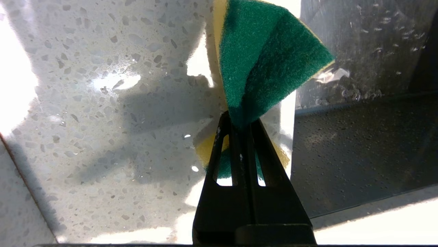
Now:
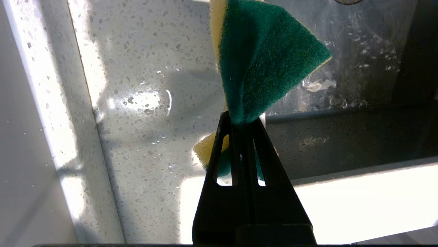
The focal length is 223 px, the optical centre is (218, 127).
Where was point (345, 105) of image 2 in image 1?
[357, 97]
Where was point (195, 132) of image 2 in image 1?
[193, 184]
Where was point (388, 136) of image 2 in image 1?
[416, 141]
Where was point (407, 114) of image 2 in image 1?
[428, 107]
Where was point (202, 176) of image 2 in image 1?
hidden
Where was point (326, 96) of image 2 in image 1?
[338, 87]
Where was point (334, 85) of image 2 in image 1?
[347, 75]
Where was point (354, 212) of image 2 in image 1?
out of view
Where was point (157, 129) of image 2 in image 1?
[133, 185]
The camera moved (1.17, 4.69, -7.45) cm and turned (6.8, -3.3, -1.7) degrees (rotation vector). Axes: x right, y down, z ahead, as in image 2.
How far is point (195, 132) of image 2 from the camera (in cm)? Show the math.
Match in image 1: (193, 184)
Lens distortion: small
With the camera's turn undone = (193, 184) rotated by (-6.8, 3.3, 1.7) degrees = (203, 212)
Parallax in y = 212 - 132 = 80 px
Pixels from centre = 212 - 127 = 85 px
Depth = (focal length * move down - pixels from centre * move ahead) / parallax = (223 * 4.69 - 85 * (-7.45)) / 80 = (1045.87 - (-633.25)) / 80 = 1679.12 / 80 = 21.0 cm
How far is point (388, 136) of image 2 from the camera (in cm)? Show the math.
Match in image 1: (416, 141)
Lens distortion: too large to triangulate
Depth by eye ~ 35.0 cm
